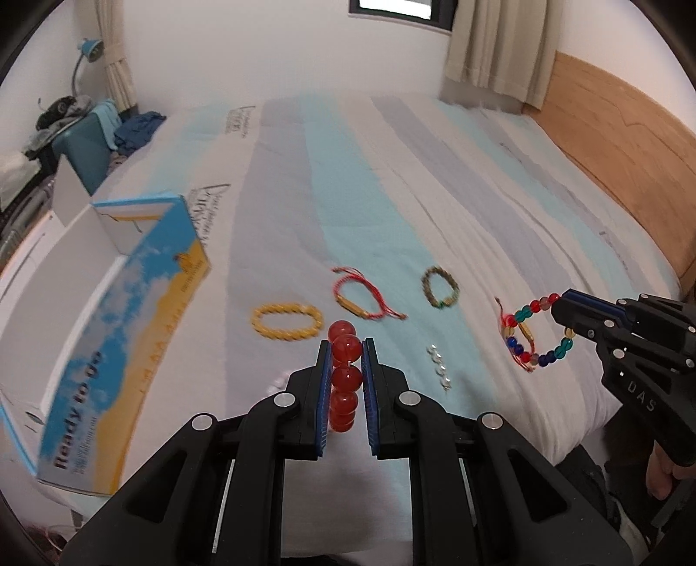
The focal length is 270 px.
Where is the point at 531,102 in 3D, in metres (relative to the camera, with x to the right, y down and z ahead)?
(1.008, -0.999, 0.927)

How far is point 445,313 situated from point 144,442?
1.253 feet

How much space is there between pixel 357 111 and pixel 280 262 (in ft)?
2.597

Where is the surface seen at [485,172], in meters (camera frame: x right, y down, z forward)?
(0.391, -0.321, 0.629)

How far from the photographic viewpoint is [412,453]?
0.200 feet

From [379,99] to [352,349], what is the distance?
45.97 inches

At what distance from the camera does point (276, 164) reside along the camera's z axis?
1.865ft

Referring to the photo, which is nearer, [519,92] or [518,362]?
[518,362]

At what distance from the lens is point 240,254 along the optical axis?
363mm

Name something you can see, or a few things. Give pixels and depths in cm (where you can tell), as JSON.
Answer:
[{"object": "brown bead bracelet", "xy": [440, 286]}, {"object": "red cord bracelet", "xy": [361, 296]}, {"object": "wooden headboard", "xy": [618, 144]}, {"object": "yellow bead bracelet", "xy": [287, 320]}, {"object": "striped bedspread", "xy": [392, 183], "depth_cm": 53.1}, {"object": "red bead bracelet", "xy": [345, 378]}]

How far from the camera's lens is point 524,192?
0.580 metres

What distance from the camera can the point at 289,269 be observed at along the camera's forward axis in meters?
0.349

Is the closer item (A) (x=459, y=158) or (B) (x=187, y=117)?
(A) (x=459, y=158)

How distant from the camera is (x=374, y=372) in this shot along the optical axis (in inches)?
3.63

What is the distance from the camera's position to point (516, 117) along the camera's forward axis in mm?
1007

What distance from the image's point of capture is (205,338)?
0.273 m

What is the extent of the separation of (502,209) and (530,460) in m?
0.582

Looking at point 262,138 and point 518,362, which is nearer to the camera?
point 518,362
